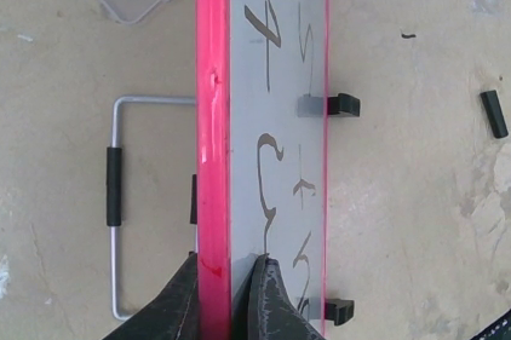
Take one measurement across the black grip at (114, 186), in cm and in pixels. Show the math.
Physical size: about 5.3 cm
Edge pixels: (114, 147), (114, 225)
Apparent size = 225 - 147 = 78 px
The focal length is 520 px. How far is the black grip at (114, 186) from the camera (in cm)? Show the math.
Distance from the camera = focal length * physical size / apparent size = 520 * 5.3 / 78 = 35.3 cm
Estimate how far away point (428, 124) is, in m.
0.42
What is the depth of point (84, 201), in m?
0.35
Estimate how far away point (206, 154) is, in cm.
10.6
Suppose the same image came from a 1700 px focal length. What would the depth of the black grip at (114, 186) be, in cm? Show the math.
Distance from the camera = focal length * physical size / apparent size = 1700 * 5.3 / 78 = 115.5 cm
